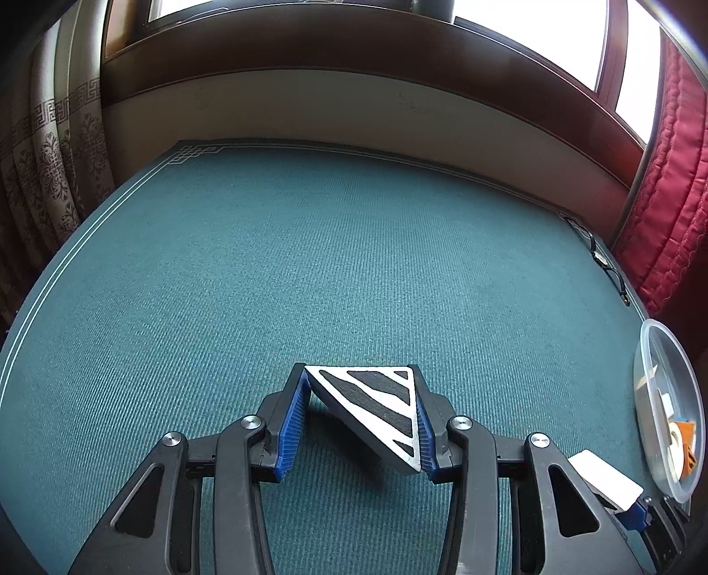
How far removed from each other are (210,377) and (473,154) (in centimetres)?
45.0

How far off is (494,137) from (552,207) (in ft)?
0.555

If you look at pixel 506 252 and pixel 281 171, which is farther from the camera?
pixel 281 171

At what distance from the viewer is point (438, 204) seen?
0.284 m

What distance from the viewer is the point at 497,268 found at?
224mm

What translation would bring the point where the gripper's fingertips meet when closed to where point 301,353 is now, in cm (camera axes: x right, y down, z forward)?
(-2.9, -0.5, 1.4)

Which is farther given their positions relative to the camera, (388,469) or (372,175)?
(372,175)

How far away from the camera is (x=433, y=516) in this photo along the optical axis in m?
0.095

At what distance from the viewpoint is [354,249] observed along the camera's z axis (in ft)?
0.683

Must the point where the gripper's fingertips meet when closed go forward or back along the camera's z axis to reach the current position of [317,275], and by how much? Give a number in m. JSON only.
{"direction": "forward", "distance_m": 0.054}

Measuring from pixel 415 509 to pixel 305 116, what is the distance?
0.453 metres

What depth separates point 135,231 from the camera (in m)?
0.190

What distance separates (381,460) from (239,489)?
0.264 ft

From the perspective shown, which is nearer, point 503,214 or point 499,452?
point 499,452

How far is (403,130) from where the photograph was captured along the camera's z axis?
0.348 meters

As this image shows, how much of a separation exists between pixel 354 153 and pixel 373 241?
8.12 inches

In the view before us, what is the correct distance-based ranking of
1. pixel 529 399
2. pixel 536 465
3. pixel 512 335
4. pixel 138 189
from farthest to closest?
1. pixel 138 189
2. pixel 512 335
3. pixel 529 399
4. pixel 536 465

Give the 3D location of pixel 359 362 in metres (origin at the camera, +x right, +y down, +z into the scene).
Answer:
(0.002, 0.034, 0.147)

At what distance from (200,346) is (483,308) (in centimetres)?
19.2

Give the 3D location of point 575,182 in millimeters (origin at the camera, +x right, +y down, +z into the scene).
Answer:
(425, -225, 360)

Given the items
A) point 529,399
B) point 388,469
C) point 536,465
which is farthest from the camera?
point 529,399

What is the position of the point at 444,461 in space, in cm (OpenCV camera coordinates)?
(2.6, 4.7, 6.5)

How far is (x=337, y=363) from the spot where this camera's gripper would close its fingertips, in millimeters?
17

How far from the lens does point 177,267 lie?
0.170 metres

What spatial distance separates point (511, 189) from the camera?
37.9 cm

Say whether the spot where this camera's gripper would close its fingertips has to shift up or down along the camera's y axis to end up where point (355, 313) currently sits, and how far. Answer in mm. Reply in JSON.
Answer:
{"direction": "up", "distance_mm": 26}

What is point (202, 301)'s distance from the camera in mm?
156
